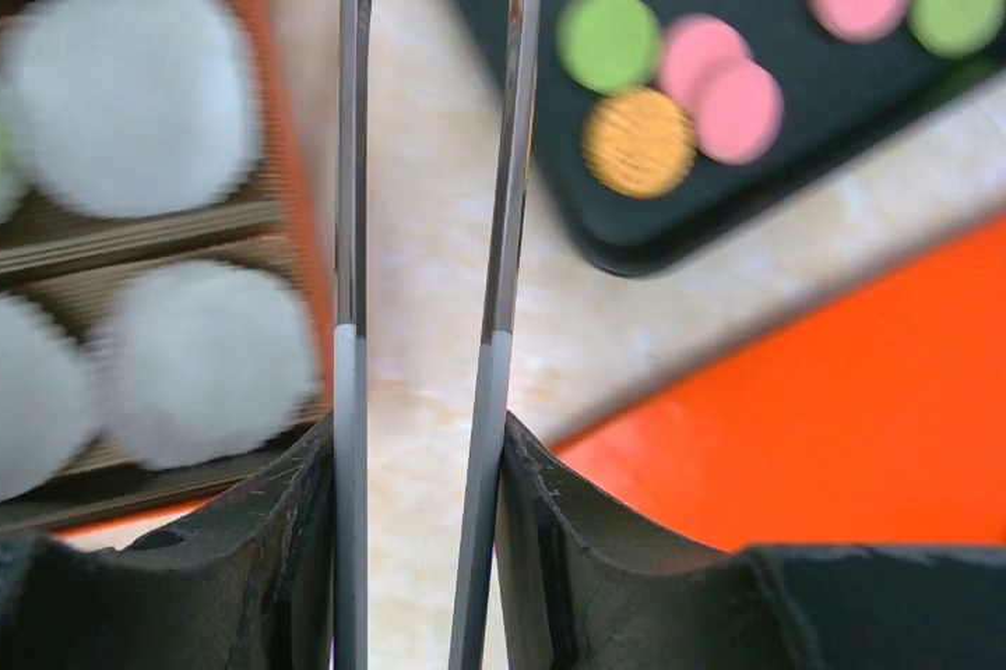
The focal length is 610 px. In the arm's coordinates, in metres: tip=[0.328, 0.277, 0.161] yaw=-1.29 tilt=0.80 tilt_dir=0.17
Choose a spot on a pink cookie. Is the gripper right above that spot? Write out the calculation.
Pink cookie: at (739, 94)
Going straight down, the gripper lands at: (391, 360)
Offset right in the picture ~ 0.160 m
Offset up in the picture ~ 0.127 m
Picture right, in the arm's axes = (cos(yaw), sin(yaw)) = (cos(-1.29), sin(-1.29)) = (0.277, -0.961)
Picture up, in the arm's axes = (-sin(yaw), cos(yaw)) = (0.961, 0.277)
Move = offset right * picture right + offset up * picture up = 0.160 * (0.277, -0.961) + 0.127 * (0.961, 0.277) = (0.166, -0.119) m
Target = tip + move = (0.328, 0.277) + (0.166, -0.119) = (0.494, 0.158) m
Length of the move = sqrt(0.166**2 + (-0.119)**2) = 0.204 m
Lined up (within 0.02 m)? 0.204 >= 0.02, so no
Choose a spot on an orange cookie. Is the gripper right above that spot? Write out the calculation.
Orange cookie: at (636, 133)
Going straight down, the gripper lands at: (391, 360)
Offset right in the picture ~ 0.111 m
Offset up in the picture ~ 0.107 m
Picture right, in the arm's axes = (cos(yaw), sin(yaw)) = (cos(-1.29), sin(-1.29)) = (0.277, -0.961)
Picture up, in the arm's axes = (-sin(yaw), cos(yaw)) = (0.961, 0.277)
Move = offset right * picture right + offset up * picture up = 0.111 * (0.277, -0.961) + 0.107 * (0.961, 0.277) = (0.134, -0.077) m
Target = tip + move = (0.328, 0.277) + (0.134, -0.077) = (0.462, 0.200) m
Length of the move = sqrt(0.134**2 + (-0.077)**2) = 0.155 m
Lined up (within 0.02 m)? 0.155 >= 0.02, so no
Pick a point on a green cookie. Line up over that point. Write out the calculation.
Green cookie: at (608, 28)
Going straight down, the gripper lands at: (391, 360)
Offset right in the picture ~ 0.096 m
Offset up in the picture ~ 0.152 m
Picture right, in the arm's axes = (cos(yaw), sin(yaw)) = (cos(-1.29), sin(-1.29)) = (0.277, -0.961)
Picture up, in the arm's axes = (-sin(yaw), cos(yaw)) = (0.961, 0.277)
Move = offset right * picture right + offset up * picture up = 0.096 * (0.277, -0.961) + 0.152 * (0.961, 0.277) = (0.173, -0.050) m
Target = tip + move = (0.328, 0.277) + (0.173, -0.050) = (0.501, 0.227) m
Length of the move = sqrt(0.173**2 + (-0.050)**2) = 0.180 m
Already lined up (within 0.02 m)? 0.180 >= 0.02, so no
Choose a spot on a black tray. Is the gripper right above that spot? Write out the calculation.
Black tray: at (858, 87)
Going straight down, the gripper lands at: (391, 360)
Offset right in the picture ~ 0.233 m
Offset up in the picture ~ 0.138 m
Picture right, in the arm's axes = (cos(yaw), sin(yaw)) = (cos(-1.29), sin(-1.29)) = (0.277, -0.961)
Picture up, in the arm's axes = (-sin(yaw), cos(yaw)) = (0.961, 0.277)
Move = offset right * picture right + offset up * picture up = 0.233 * (0.277, -0.961) + 0.138 * (0.961, 0.277) = (0.197, -0.186) m
Target = tip + move = (0.328, 0.277) + (0.197, -0.186) = (0.525, 0.091) m
Length of the move = sqrt(0.197**2 + (-0.186)**2) = 0.271 m
Lined up (within 0.02 m)? 0.271 >= 0.02, so no
